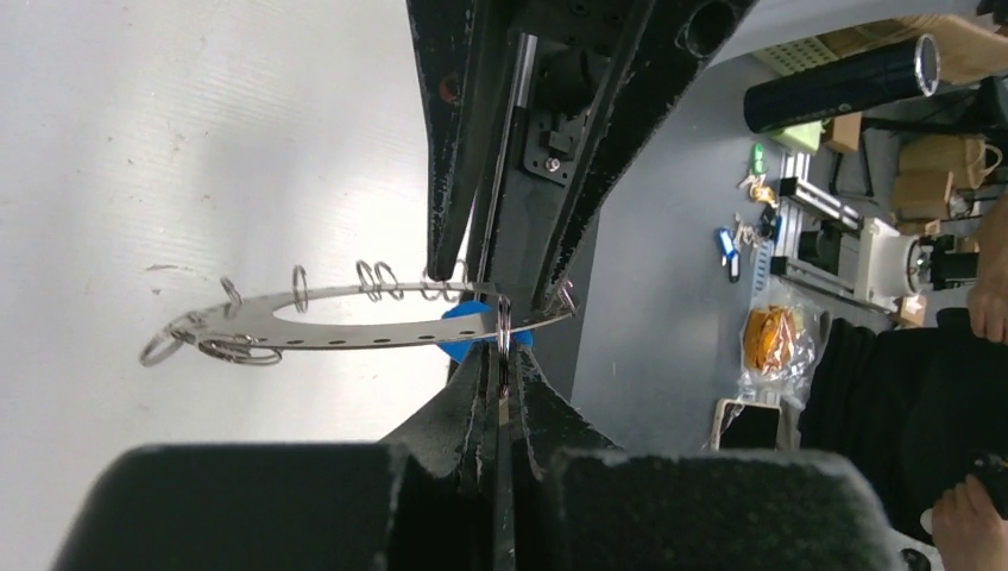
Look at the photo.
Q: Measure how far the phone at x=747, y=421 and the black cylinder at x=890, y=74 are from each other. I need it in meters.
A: 0.478 m
